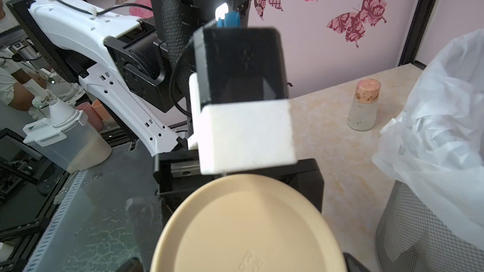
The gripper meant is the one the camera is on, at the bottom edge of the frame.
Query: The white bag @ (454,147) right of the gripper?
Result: Yep
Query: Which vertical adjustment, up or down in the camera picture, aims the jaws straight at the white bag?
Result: up
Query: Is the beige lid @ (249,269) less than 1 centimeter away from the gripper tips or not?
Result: Nope
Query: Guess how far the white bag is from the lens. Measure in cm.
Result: 13.3
